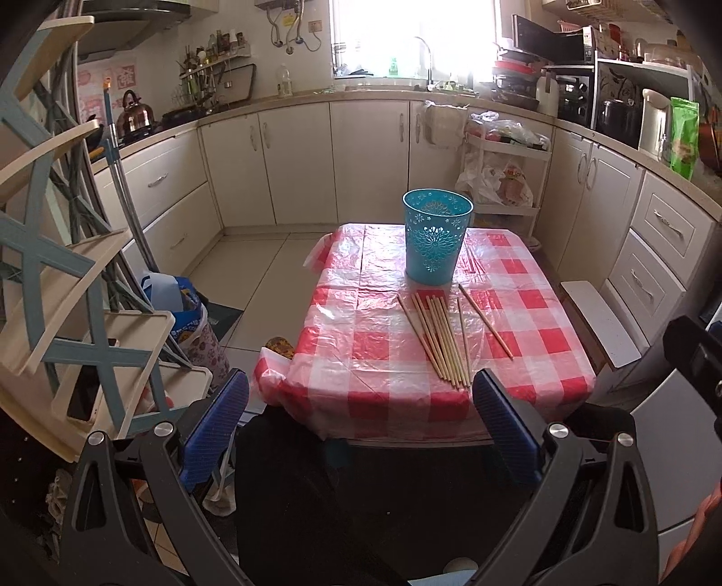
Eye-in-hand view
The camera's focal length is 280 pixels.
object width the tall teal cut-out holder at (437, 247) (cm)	10.7
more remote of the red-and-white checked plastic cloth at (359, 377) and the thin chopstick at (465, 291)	thin chopstick
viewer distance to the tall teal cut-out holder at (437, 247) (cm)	47.5
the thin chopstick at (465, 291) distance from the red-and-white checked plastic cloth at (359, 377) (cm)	27.8
